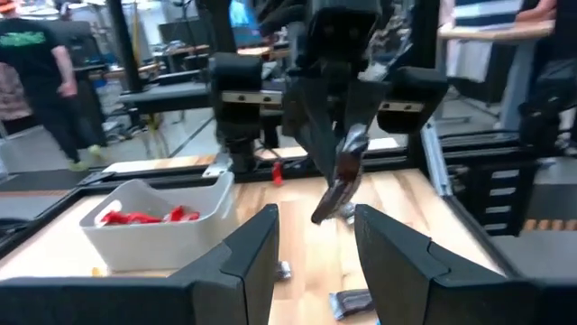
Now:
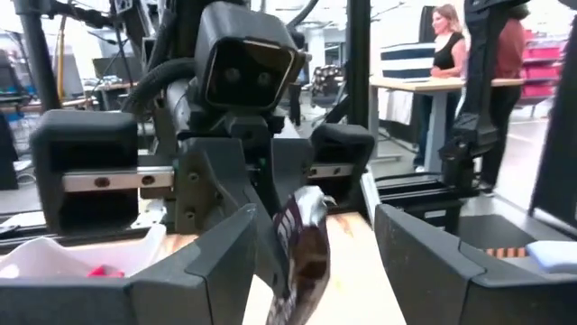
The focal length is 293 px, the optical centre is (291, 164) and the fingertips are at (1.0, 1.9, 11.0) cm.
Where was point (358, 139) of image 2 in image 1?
[430, 84]
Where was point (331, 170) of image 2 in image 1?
[402, 106]
